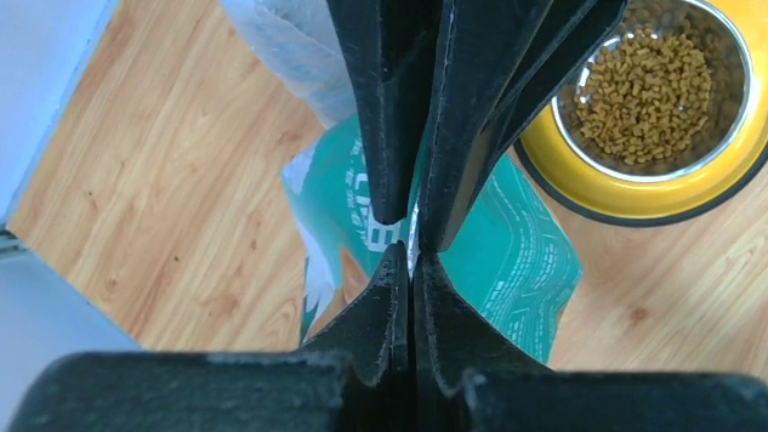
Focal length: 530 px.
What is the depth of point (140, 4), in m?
0.53
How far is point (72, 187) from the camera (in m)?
0.57
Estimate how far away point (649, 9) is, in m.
0.39
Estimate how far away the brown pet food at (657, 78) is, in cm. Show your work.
True size ~ 10.5 cm
Edges: (613, 155), (684, 34)
Apparent size = sqrt((684 - 613)**2 + (155 - 34)**2) = 140 px
Distance = focal length * true size / apparent size = 530 * 10.5 / 140 = 39.8 cm
